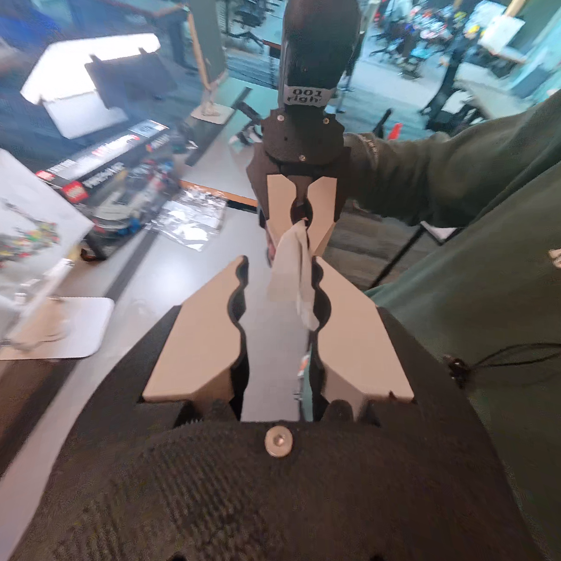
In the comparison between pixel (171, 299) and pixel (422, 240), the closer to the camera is pixel (171, 299).
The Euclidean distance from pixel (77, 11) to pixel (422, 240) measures 4494 mm.
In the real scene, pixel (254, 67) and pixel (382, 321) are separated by 5447 mm, point to point.
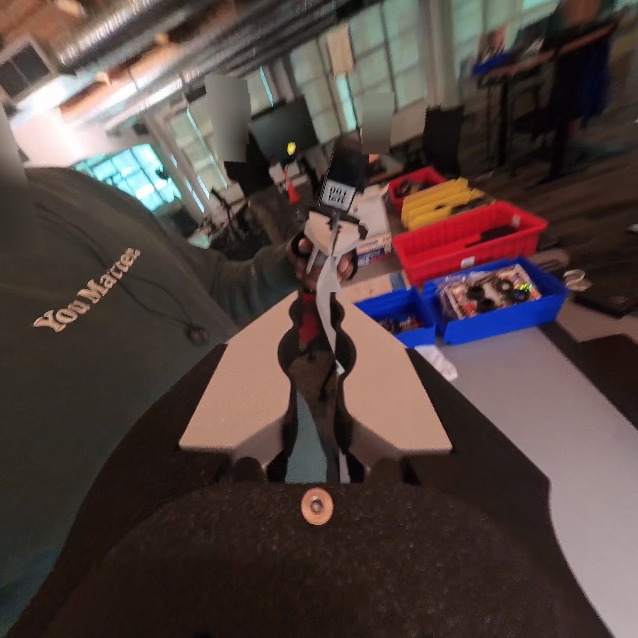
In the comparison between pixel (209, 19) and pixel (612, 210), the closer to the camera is pixel (612, 210).
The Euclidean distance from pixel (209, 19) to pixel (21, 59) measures 2878 mm.
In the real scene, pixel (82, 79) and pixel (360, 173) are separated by 4407 mm, point to point.
